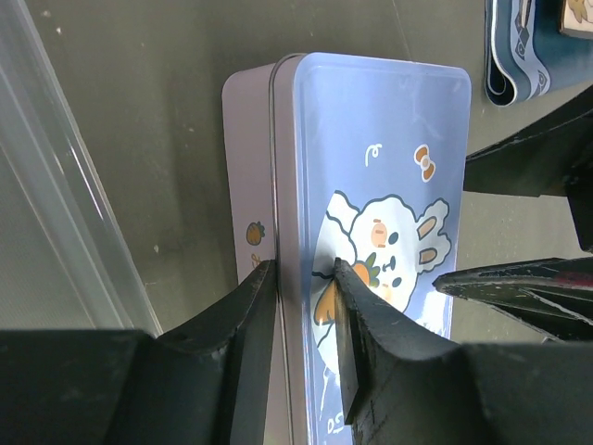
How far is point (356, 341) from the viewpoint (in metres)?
0.073

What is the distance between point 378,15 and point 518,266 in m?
0.154

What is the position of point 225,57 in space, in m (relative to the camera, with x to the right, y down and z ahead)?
(-0.032, -0.071, 0.154)

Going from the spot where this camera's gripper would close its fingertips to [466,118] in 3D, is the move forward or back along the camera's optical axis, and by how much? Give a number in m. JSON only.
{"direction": "forward", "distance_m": 0.034}

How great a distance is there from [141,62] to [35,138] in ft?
0.149

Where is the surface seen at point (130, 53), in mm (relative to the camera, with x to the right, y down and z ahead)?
(-63, -62, 131)

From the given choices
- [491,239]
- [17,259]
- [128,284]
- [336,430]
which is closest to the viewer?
[17,259]

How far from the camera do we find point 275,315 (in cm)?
14.5

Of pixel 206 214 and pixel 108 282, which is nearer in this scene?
pixel 108 282

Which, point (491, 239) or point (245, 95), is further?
point (491, 239)

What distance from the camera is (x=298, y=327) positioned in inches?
5.66

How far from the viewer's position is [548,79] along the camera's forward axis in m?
0.322

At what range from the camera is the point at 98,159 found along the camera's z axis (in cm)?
13.2

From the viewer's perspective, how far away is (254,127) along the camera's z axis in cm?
13.5

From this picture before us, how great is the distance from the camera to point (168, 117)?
0.473ft

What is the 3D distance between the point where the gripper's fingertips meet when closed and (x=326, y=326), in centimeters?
2.6

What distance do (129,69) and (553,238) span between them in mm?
535

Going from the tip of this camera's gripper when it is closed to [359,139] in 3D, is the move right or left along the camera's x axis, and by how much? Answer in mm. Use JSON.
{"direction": "right", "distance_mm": 22}

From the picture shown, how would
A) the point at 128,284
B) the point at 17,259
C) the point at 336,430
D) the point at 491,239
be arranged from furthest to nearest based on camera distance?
the point at 491,239 → the point at 336,430 → the point at 128,284 → the point at 17,259

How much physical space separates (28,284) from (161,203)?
0.176 feet

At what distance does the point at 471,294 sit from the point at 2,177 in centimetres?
19.6

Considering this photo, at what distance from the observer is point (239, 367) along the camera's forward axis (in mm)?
67

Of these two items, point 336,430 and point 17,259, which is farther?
point 336,430

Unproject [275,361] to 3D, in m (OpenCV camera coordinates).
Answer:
(-0.011, 0.061, 0.160)

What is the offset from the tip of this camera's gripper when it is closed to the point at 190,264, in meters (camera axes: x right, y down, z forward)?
(-0.051, 0.000, 0.013)

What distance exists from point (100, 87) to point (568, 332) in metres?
0.226

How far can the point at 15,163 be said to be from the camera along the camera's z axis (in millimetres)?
116
